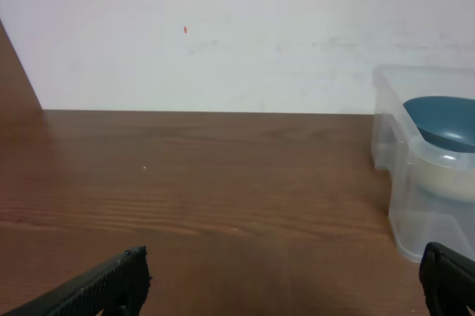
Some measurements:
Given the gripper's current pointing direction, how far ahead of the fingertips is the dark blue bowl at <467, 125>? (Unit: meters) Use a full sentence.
In the pointing direction, the distance still to close between the jaws and the dark blue bowl at <467, 125> is 0.332 m.

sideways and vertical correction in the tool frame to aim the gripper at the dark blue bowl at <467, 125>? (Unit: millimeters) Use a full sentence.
The alignment correction needed for the dark blue bowl at <467, 125> in the gripper's frame is 282 mm to the right and 70 mm down.

